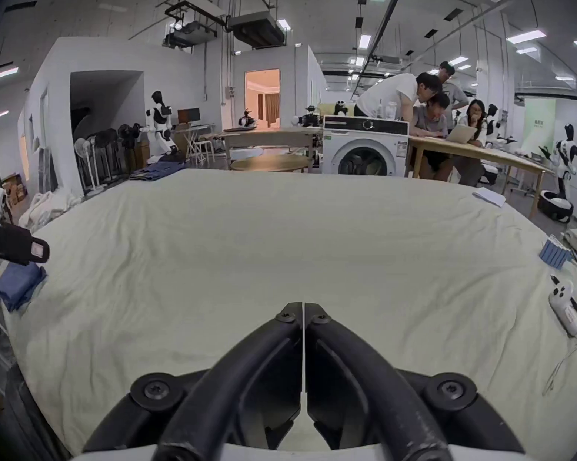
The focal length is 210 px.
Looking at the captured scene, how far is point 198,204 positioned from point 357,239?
1.580 ft

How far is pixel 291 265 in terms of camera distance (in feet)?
1.231

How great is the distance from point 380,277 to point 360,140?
3.819 feet

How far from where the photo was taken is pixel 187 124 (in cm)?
441.3

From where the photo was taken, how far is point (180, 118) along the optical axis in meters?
4.316

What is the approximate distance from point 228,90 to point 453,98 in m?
5.842

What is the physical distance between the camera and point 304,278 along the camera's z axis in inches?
13.63

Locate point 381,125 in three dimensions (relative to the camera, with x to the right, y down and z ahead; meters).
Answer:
(0.599, -0.676, 1.156)

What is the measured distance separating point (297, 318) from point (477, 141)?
8.337 ft

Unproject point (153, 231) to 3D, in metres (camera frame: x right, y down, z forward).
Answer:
(-0.352, 0.010, 0.480)

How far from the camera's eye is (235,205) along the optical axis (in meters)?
0.624

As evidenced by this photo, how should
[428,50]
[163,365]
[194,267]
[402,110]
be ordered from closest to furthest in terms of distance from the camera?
[163,365] < [194,267] < [402,110] < [428,50]

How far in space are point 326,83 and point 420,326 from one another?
8.892 m

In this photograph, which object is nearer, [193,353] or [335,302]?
[193,353]

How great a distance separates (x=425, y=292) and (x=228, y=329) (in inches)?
12.14

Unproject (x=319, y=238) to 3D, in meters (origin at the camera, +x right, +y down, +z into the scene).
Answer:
(0.066, 0.017, 0.451)

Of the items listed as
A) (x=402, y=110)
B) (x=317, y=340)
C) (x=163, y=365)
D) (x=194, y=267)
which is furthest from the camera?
(x=402, y=110)

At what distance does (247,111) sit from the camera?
3382 mm

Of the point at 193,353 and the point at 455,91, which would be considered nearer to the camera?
the point at 193,353

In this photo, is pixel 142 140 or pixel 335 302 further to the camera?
pixel 142 140

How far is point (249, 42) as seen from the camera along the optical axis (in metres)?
4.117

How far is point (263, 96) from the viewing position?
570.8 centimetres

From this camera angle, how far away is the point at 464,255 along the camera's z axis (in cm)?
35.3
